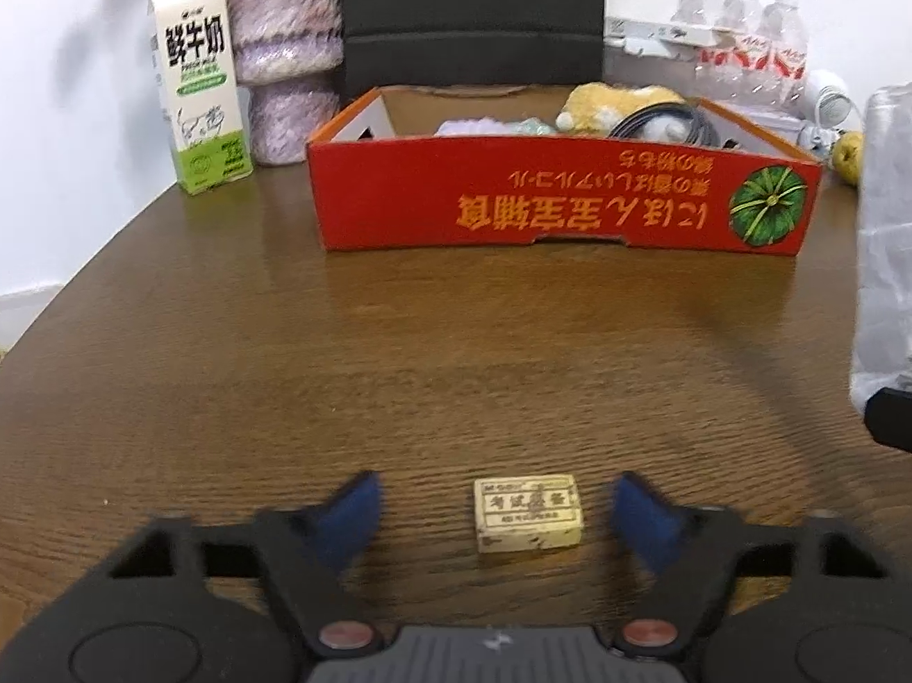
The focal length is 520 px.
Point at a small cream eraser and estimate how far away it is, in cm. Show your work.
Location: (528, 513)
Opposite edges: (474, 517), (582, 511)
Span in pixels = sqrt((582 - 474)**2 + (517 - 511)**2) = 108 px
True span ~ 3.2 cm
Distance = focal length * true span / span in pixels = 520 * 3.2 / 108 = 15.4 cm
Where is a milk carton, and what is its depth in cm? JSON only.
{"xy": [201, 81], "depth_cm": 37.6}
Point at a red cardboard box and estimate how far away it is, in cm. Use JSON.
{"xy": [558, 199], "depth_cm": 28.9}
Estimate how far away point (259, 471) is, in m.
0.171
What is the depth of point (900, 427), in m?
0.127
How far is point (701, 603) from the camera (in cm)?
6.5
